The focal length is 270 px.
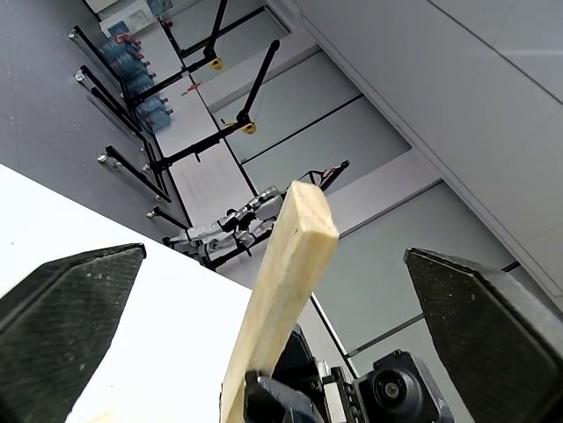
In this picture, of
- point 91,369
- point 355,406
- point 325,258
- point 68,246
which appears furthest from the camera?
point 68,246

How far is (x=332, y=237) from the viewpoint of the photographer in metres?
0.092

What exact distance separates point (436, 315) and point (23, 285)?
107mm

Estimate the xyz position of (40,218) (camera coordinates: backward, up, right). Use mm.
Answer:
(-382, 17, -344)

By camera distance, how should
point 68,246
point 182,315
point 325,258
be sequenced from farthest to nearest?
point 182,315 → point 68,246 → point 325,258

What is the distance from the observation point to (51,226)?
0.393 metres

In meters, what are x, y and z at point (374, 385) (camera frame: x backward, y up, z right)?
(-0.171, -0.098, 0.059)

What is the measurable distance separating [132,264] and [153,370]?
0.430 meters

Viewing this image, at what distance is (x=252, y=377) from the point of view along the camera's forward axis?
0.128 metres

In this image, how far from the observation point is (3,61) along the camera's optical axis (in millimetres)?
1618

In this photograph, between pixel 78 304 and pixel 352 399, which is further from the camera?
pixel 352 399

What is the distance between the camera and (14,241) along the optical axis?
0.326 metres

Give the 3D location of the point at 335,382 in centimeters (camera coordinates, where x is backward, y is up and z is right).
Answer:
(-18.1, -10.2, 3.7)

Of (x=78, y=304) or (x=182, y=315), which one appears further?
(x=182, y=315)

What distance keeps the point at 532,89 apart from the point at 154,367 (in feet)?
7.844

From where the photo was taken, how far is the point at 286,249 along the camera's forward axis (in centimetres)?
10.0

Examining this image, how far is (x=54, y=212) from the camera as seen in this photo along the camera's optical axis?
411 millimetres

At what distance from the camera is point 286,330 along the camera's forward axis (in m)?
0.116

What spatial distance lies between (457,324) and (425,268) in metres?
0.021

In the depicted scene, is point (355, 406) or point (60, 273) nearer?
point (60, 273)

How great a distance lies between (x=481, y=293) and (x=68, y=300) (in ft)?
0.320

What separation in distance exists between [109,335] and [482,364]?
0.100 metres

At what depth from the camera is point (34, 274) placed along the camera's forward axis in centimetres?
6.3
